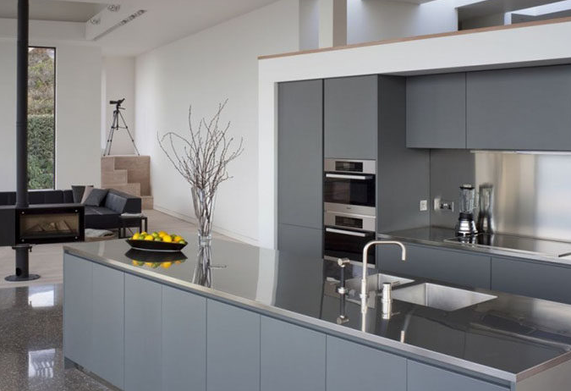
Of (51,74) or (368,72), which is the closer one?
(368,72)

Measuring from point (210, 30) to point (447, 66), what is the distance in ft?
23.3

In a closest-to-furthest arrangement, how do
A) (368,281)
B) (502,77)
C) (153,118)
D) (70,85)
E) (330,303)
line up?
(330,303), (368,281), (502,77), (70,85), (153,118)

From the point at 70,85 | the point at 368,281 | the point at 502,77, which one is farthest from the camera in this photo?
the point at 70,85

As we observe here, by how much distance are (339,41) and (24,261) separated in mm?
4302

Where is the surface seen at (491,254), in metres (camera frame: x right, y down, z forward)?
(1.35, 0.39, 4.65)

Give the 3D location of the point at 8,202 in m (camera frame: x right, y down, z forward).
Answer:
(-4.57, 0.12, 11.45)

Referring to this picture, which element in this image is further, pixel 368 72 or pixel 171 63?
pixel 171 63

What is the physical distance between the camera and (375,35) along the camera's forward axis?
8925 millimetres

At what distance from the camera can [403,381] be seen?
2546 millimetres

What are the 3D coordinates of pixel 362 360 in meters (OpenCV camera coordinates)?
(0.29, 0.63, 2.69)

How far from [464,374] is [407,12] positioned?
751 centimetres

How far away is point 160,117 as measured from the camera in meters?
14.1

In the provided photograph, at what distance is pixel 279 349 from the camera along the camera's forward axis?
3050 millimetres

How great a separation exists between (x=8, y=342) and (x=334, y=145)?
2.99 metres

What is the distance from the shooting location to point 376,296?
3.21 m

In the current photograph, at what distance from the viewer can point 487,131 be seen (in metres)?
4.83

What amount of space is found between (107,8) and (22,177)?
4.00 m

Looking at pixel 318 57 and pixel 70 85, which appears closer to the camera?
pixel 318 57

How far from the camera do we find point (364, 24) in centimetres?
881

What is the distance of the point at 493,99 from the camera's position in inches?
187

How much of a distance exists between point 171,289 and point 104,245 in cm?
119

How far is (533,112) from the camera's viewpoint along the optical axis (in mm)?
4566
